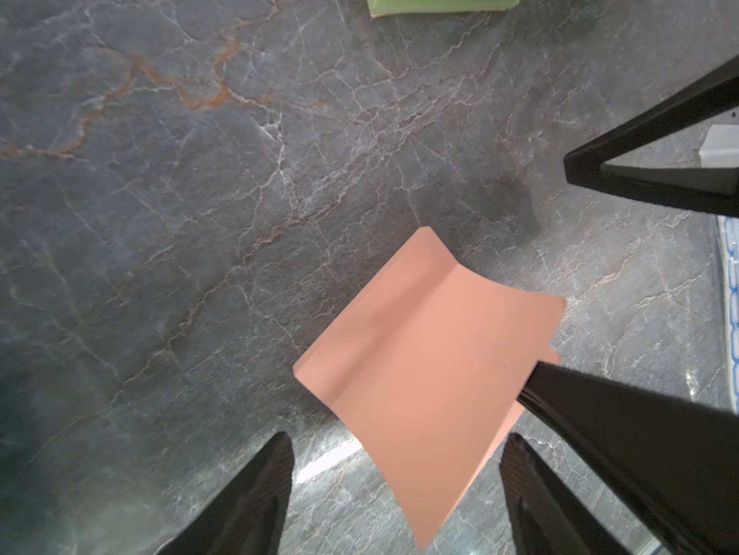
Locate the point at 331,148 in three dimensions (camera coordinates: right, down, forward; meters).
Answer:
(-0.015, -0.049, 0.127)

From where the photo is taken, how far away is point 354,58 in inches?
5.04

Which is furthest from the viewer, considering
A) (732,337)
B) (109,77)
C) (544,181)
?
(732,337)

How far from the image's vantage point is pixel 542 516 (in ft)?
0.202

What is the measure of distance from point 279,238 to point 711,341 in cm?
28.4

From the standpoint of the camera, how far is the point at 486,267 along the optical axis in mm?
147

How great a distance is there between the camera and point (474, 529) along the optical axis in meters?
0.149

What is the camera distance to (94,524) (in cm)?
11.1

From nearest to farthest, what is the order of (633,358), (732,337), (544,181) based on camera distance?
(544,181), (633,358), (732,337)

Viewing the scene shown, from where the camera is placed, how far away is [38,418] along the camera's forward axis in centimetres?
10.6

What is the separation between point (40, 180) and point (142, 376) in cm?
6.6

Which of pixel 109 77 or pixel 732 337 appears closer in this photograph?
pixel 109 77

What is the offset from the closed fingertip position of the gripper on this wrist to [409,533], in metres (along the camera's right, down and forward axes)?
(0.011, 0.059, 0.044)

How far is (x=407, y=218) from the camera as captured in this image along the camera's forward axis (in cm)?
13.6

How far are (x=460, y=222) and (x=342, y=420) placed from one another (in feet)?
0.315

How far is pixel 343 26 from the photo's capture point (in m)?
0.127

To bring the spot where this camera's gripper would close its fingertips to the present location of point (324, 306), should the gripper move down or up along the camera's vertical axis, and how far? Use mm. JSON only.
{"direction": "up", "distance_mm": 39}

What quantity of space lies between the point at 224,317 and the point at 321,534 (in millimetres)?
92

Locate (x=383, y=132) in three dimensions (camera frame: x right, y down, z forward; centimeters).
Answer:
(0.6, -5.8, 13.2)

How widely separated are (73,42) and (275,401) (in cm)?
13.0

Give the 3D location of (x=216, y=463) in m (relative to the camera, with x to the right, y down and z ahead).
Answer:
(-0.056, 0.064, 0.119)

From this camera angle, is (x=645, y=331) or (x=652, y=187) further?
(x=645, y=331)

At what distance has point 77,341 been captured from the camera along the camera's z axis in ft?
0.354

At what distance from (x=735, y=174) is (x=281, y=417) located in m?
0.200

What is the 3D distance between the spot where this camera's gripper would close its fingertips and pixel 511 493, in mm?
34

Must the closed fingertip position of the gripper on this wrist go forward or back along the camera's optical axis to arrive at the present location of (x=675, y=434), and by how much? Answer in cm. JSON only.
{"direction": "back", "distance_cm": 4.5}
